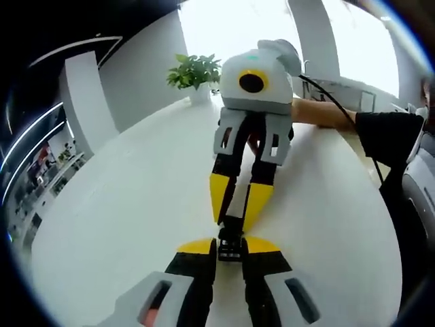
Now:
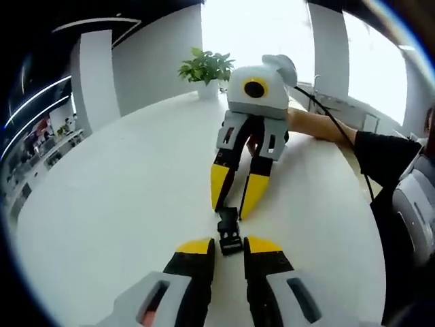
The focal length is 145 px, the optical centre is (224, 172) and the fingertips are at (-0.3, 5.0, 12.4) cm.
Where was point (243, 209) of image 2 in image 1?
[245, 221]
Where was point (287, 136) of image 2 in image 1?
[291, 134]
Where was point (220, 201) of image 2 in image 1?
[222, 215]
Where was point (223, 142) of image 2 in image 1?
[221, 146]
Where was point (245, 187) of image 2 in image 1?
[246, 199]
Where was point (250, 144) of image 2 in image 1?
[251, 141]
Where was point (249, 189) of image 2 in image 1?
[251, 201]
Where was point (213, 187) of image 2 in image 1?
[213, 201]
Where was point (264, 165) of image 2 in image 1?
[266, 171]
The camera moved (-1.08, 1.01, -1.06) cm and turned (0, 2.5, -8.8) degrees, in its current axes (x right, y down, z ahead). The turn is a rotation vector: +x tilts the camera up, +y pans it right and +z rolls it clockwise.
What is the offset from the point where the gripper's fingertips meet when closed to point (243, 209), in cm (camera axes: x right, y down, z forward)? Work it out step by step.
Same point in image 1: (245, 221)
Lens distortion: too large to triangulate
Depth by eye: about 13.6 cm
Right of the camera: about 1.9 cm
Down from the camera: about 3.6 cm
Offset = (right, down, depth) - fingertips = (1.9, 3.6, 13.6) - (-0.3, 5.0, 12.4) = (2.2, -1.4, 1.2) cm
Between the fingers? maybe
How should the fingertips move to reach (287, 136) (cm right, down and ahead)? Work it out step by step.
Same point in image 1: (291, 134)
Lens distortion: small
With the camera's turn undone = (291, 134) rotated by (0, -2.5, 8.8) degrees = (288, 145)
Disparity in y = 145 - 136 = 9 px, too small to triangulate
Depth by eye: about 16.8 cm
Right of the camera: about 8.0 cm
Down from the camera: about -4.5 cm
Offset = (right, down, depth) - fingertips = (8.0, -4.5, 16.8) - (-0.3, 5.0, 12.4) = (8.3, -9.5, 4.4) cm
Between the fingers? no
